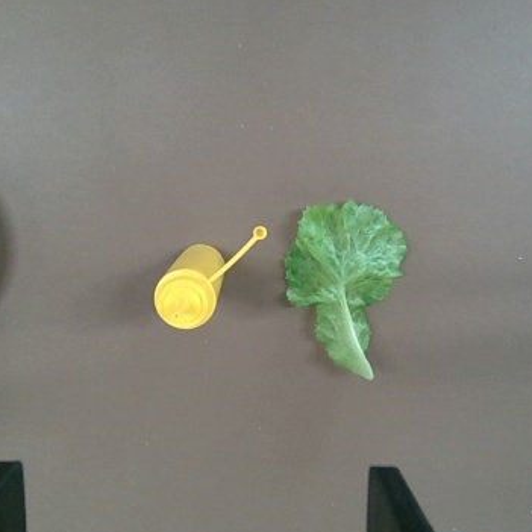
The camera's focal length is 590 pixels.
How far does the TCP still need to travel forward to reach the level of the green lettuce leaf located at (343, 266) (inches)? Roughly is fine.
16 in
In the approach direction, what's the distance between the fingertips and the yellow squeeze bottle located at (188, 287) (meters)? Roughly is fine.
0.28 m
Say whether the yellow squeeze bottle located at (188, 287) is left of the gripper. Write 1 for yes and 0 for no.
1
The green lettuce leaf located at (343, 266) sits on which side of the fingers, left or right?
right
